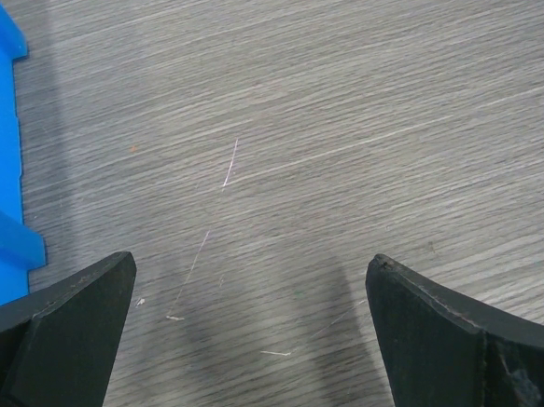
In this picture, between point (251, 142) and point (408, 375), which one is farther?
point (251, 142)

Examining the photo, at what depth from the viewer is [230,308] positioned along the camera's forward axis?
0.585 ft

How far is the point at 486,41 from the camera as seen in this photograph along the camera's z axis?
232 millimetres

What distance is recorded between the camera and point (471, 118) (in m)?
0.213

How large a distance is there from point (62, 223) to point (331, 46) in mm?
176

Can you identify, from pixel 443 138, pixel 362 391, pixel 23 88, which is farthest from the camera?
pixel 23 88

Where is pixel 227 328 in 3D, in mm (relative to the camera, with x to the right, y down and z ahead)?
(-20, 55, 175)

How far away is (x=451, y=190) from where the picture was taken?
197 mm

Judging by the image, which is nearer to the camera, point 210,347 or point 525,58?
point 210,347

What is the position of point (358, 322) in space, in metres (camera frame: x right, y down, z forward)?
(0.037, 0.052, 0.174)

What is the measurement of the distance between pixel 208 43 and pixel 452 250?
0.576 ft

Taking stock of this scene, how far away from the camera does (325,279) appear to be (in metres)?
0.182

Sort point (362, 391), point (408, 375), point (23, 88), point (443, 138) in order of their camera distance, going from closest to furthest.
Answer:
1. point (408, 375)
2. point (362, 391)
3. point (443, 138)
4. point (23, 88)

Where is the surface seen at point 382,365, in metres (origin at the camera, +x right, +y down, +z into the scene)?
(0.046, 0.067, 0.167)

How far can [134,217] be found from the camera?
198mm

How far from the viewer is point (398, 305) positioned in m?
0.117

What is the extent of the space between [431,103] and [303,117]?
2.66 inches

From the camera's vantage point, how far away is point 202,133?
216mm

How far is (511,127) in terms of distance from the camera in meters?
0.210

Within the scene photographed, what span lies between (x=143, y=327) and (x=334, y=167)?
0.119 meters

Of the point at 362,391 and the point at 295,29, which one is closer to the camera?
the point at 362,391

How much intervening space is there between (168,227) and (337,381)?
103 mm
